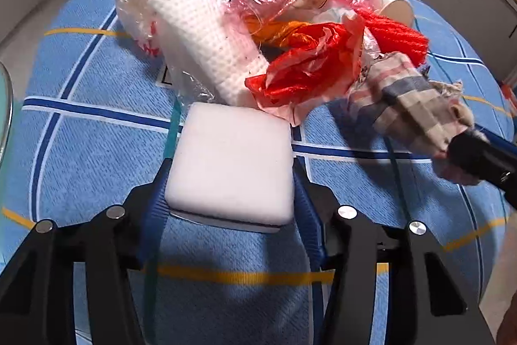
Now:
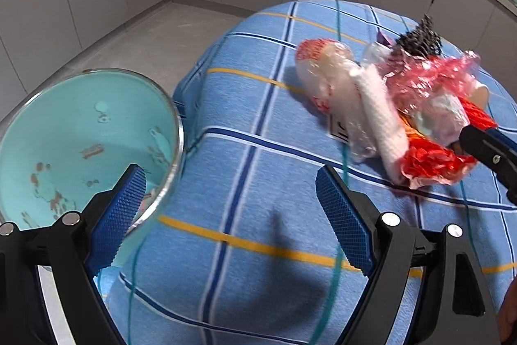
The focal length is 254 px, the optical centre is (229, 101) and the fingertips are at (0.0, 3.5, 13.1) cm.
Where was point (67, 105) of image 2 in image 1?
out of view
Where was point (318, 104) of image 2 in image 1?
[142, 47]
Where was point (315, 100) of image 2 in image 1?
[138, 44]
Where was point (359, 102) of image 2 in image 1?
[170, 32]
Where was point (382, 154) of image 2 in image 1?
[226, 101]
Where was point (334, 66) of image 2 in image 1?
out of view
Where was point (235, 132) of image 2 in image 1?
[42, 99]
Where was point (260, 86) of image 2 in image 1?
[84, 40]
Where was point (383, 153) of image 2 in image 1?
[227, 100]
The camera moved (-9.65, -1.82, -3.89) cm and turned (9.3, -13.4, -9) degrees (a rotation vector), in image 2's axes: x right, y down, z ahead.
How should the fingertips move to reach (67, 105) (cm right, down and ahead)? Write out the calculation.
In image 1: out of view, so can't triangulate
Depth ≈ 28.2 cm
Right of the camera ≈ -21.1 cm
Down from the camera ≈ 0.5 cm
Offset = (right, down, depth) − fingertips = (-21.1, 0.5, 28.2) − (0.0, 3.5, 13.1) = (-21.1, -3.0, 15.1) cm
Between the fingers? no
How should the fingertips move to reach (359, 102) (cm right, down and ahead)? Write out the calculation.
In image 1: (170, 32)
Lens distortion: too large to triangulate
Depth ≈ 18.0 cm
Right of the camera ≈ 10.1 cm
Down from the camera ≈ 0.1 cm
Offset = (right, down, depth) − fingertips = (10.1, 0.1, 18.0) − (0.0, 3.5, 13.1) = (10.1, -3.4, 4.9) cm
Between the fingers? no
